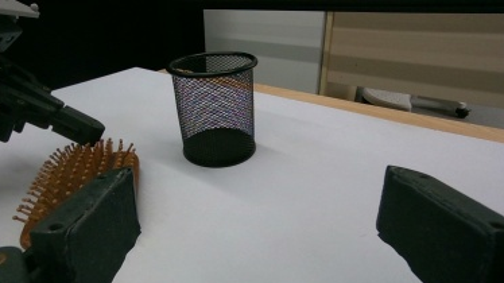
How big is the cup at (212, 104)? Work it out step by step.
Physical span ≈ 12.6 cm
Edge pixels: (212, 53), (212, 166)
Apparent span = 166 − 53 = 113 px
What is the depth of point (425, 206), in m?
0.076
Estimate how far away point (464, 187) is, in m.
0.258
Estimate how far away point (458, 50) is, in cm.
111.2
